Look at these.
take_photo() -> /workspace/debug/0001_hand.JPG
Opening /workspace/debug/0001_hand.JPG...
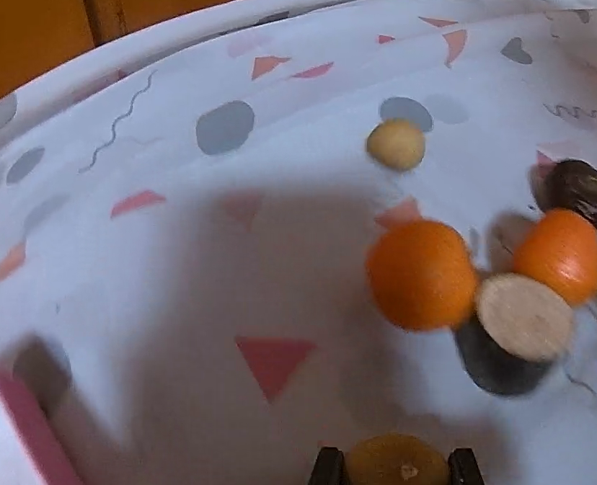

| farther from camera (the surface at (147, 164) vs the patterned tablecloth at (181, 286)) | The surface at (147, 164) |
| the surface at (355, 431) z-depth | 13 cm |
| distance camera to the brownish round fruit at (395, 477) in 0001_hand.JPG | 9 cm |
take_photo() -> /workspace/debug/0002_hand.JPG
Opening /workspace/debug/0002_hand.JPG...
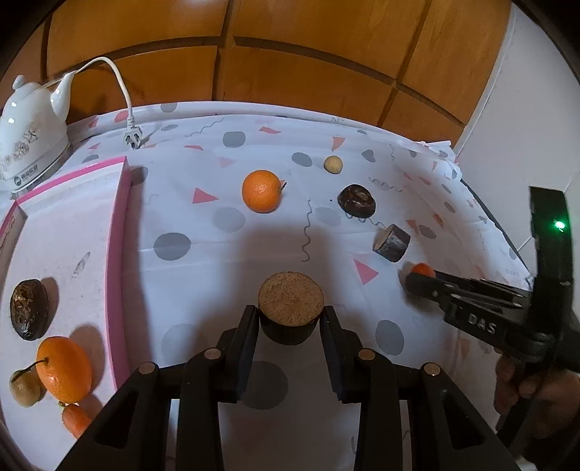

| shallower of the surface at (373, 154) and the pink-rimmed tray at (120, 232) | The pink-rimmed tray at (120, 232) |
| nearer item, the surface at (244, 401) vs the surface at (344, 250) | The surface at (244, 401) |
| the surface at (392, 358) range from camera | 14 cm |
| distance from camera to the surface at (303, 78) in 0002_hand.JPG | 34 cm |
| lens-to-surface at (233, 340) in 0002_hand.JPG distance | 8 cm |
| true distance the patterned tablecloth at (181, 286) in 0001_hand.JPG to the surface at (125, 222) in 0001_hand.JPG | 4 cm |
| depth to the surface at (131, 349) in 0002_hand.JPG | 10 cm |
